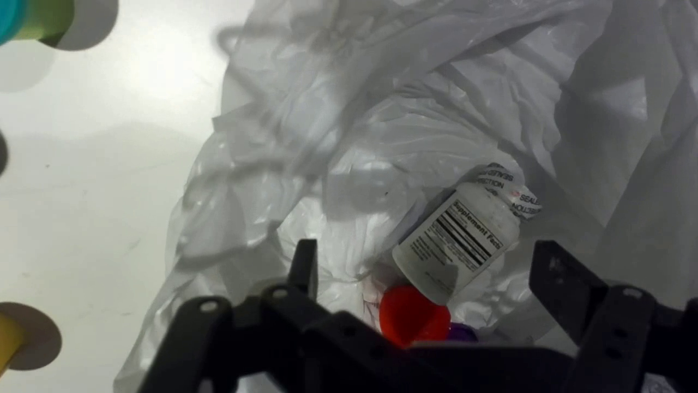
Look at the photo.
The physical width of the bottle located at (466, 233) comes out to 4.2 centimeters.
Along the camera's viewing axis, the bottle located at (466, 233) is 22.3 centimeters out.
The length of the bottle located at (466, 233) is about 8.2 centimeters.
